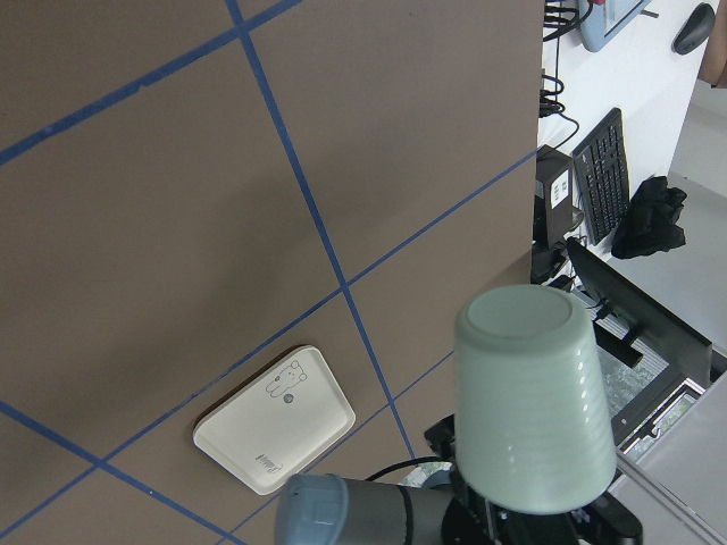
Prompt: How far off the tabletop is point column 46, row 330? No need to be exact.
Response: 0 centimetres

